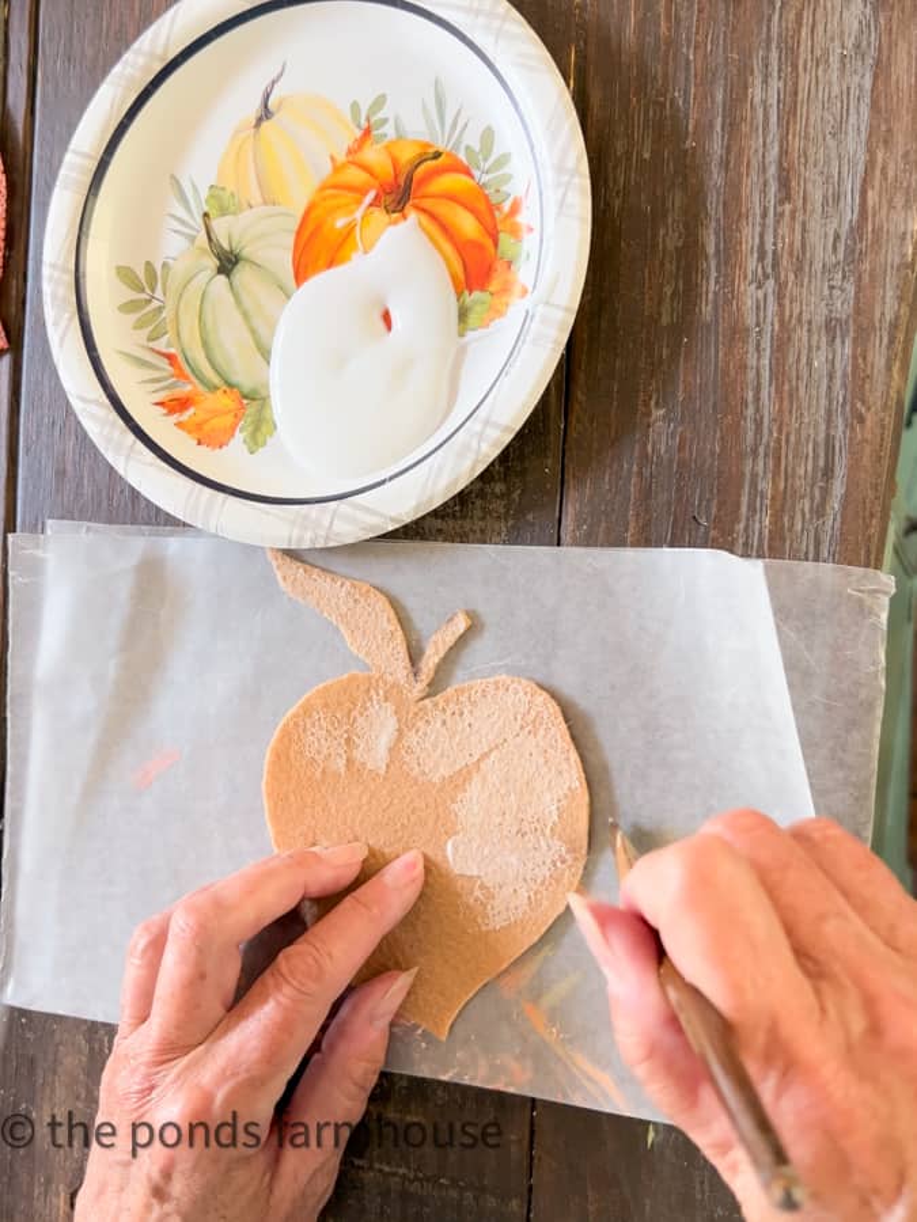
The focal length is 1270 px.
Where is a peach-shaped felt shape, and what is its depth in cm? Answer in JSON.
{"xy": [431, 796], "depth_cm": 47.1}
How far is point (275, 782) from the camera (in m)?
0.49
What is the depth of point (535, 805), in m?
0.46
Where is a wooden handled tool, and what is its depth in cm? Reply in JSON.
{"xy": [726, 1073], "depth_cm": 31.5}
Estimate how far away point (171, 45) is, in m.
0.47
